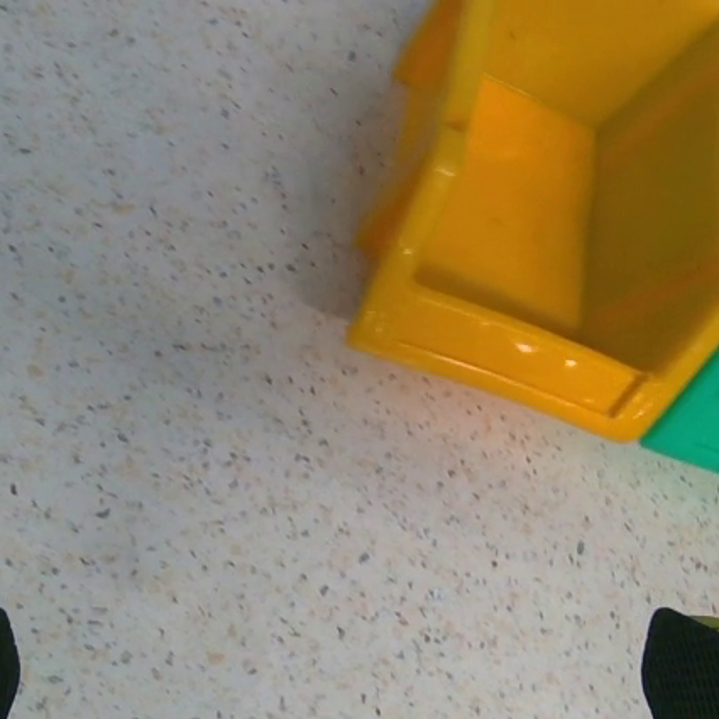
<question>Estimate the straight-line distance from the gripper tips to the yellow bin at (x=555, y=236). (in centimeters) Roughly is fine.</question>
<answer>26 cm</answer>
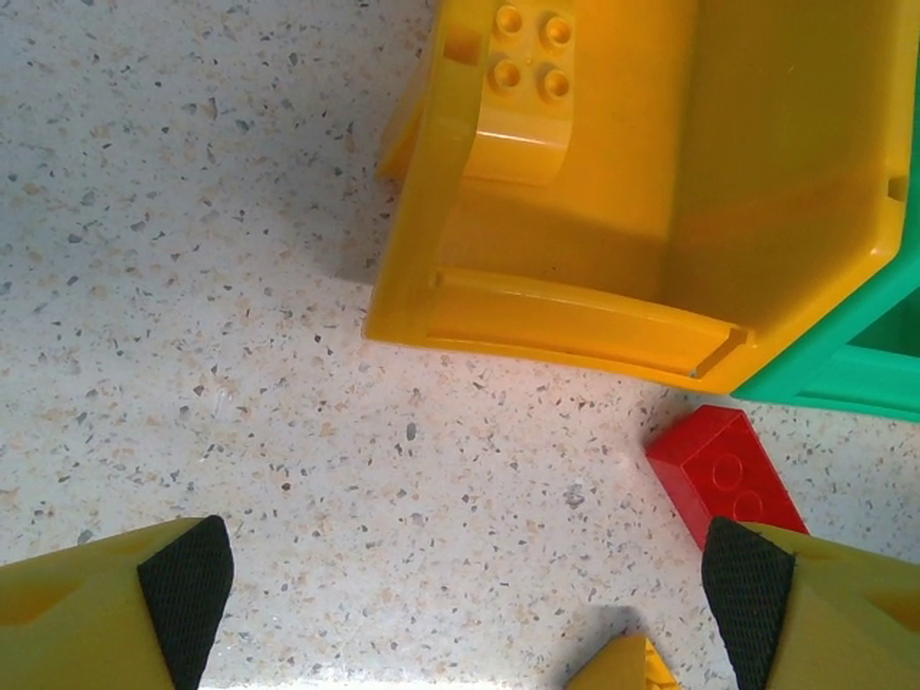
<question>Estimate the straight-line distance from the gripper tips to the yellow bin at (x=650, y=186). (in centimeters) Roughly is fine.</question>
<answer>16 cm</answer>
